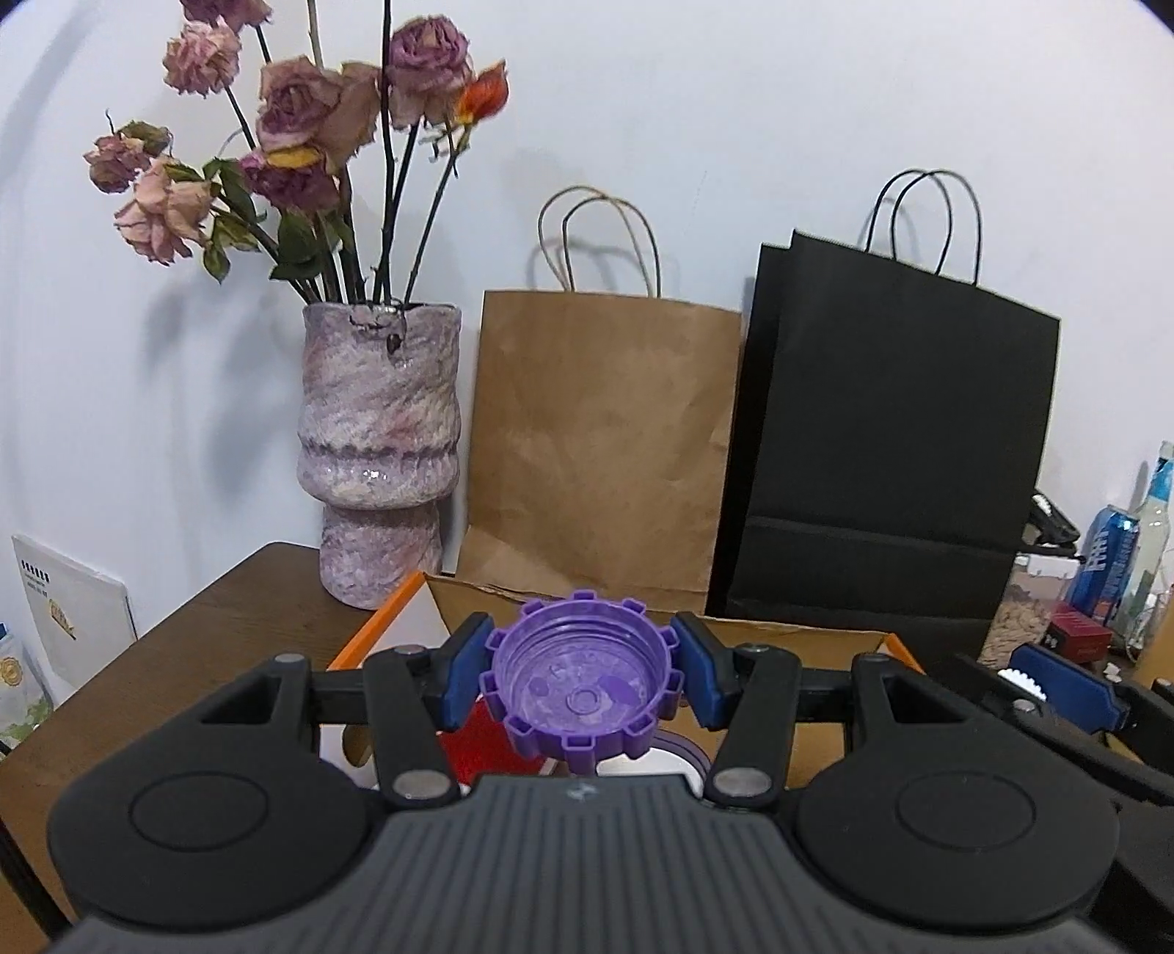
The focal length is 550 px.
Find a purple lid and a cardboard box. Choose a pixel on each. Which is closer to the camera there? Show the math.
Purple lid: at (580, 680), depth ≈ 13.1 cm
Cardboard box: at (430, 607), depth ≈ 34.3 cm
Depths: 13.1 < 34.3
Closer to the camera: purple lid
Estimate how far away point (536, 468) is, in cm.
42.3
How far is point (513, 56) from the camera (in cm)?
37.8
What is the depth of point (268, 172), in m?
0.236
